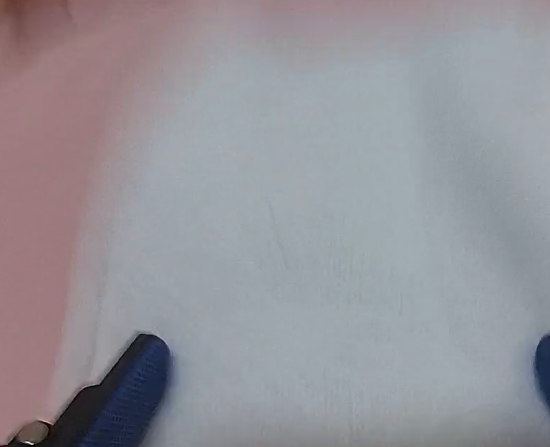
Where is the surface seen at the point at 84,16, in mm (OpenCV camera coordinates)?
(-192, -195, 367)

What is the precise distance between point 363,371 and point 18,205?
19.9 centimetres

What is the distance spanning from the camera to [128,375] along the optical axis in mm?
96

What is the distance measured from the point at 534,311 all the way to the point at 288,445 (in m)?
0.076

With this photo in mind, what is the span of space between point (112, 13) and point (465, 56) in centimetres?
31.3

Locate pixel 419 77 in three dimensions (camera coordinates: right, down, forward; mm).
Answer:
(58, -60, 168)

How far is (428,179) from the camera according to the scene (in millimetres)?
138

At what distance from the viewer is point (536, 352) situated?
0.312 feet

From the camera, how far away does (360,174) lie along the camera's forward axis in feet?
0.484

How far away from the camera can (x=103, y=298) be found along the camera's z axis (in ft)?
0.497

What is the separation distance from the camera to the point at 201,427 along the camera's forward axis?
0.113m

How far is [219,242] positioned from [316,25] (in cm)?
15.5

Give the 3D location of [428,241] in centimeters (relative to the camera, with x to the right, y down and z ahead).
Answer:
(4.6, 0.5, 12.6)

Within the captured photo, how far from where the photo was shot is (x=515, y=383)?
0.315ft

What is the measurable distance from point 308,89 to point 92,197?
0.109 meters

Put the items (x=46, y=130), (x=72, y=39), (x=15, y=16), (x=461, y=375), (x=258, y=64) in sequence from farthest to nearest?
(x=15, y=16) → (x=72, y=39) → (x=46, y=130) → (x=258, y=64) → (x=461, y=375)

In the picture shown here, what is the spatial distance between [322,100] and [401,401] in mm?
120

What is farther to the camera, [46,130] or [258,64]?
[46,130]

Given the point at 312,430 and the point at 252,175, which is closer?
the point at 312,430

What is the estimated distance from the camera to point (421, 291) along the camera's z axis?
11.8cm

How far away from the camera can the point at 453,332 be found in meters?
0.109

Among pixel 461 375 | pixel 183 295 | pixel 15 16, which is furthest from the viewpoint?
pixel 15 16

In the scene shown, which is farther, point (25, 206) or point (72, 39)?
point (72, 39)
